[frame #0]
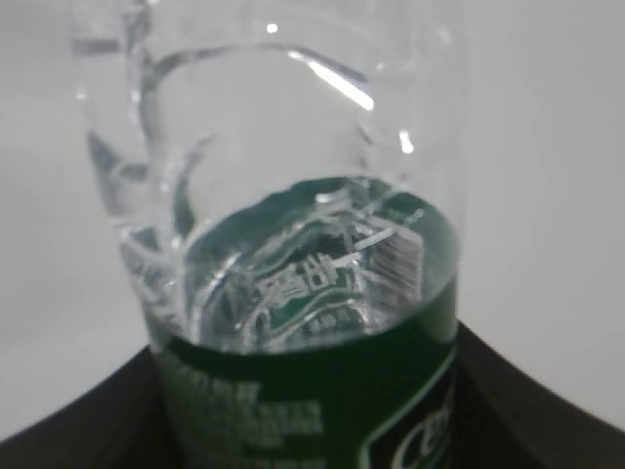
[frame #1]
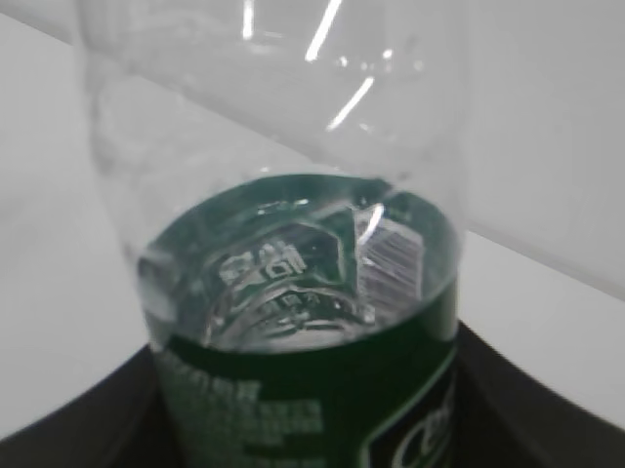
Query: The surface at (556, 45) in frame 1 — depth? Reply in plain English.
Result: Somewhere near 312 mm.
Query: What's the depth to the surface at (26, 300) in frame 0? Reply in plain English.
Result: It's roughly 273 mm from the lens.
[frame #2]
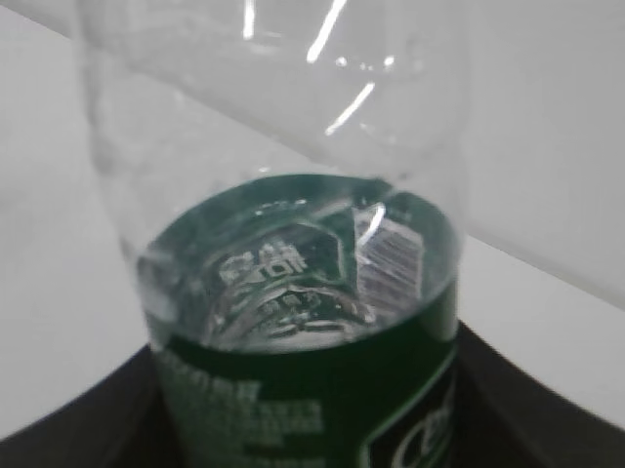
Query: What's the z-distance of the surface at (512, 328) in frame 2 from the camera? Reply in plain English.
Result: Depth: 397 mm.
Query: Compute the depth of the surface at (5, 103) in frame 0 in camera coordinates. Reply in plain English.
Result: Maybe 256 mm.
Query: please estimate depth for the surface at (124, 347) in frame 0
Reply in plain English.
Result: Roughly 339 mm from the viewpoint.
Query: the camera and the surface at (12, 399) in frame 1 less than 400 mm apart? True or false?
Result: true
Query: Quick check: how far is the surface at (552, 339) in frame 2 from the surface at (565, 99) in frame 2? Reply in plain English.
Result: About 195 mm apart.
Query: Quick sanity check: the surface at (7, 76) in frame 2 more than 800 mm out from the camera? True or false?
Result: false
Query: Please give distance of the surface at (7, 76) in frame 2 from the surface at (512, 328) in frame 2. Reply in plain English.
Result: Around 500 mm.
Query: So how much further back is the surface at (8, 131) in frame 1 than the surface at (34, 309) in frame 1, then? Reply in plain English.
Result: It's 93 mm farther away.
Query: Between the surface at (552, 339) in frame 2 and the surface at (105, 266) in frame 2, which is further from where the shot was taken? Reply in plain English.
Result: The surface at (552, 339) in frame 2 is further away.
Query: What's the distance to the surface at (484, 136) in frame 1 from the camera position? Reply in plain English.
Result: About 369 mm.
